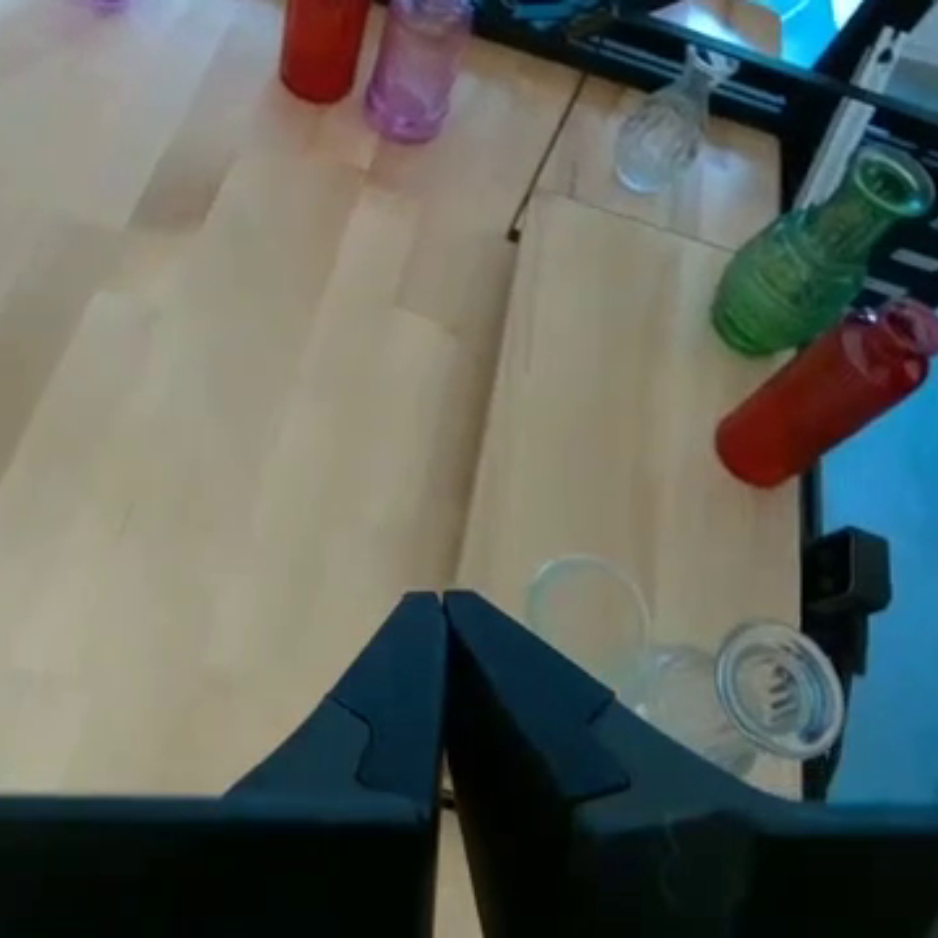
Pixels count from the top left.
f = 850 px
1. Estimate the physical length of the red vase seen at <855, 373> from the picture.
A) 134 mm B) 88 mm C) 205 mm D) 313 mm
A
2. How wide does the red vase seen at <855, 373> measure?
A) 99 mm B) 49 mm C) 24 mm D) 12 mm
B
